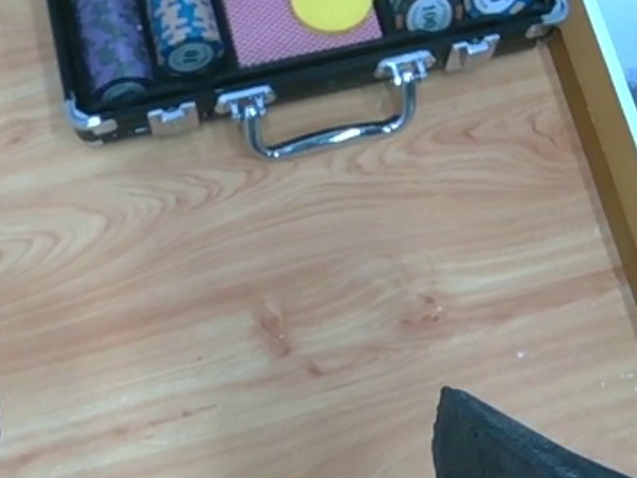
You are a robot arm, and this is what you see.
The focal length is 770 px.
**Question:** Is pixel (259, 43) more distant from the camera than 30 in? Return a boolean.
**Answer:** false

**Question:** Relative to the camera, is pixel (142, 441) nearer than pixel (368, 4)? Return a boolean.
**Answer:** true

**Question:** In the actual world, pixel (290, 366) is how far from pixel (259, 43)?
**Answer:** 7.8 in

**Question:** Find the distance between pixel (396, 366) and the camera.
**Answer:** 17.3 in

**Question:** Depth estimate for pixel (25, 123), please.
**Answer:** 18.6 in

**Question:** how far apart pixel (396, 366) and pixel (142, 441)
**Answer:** 5.9 in

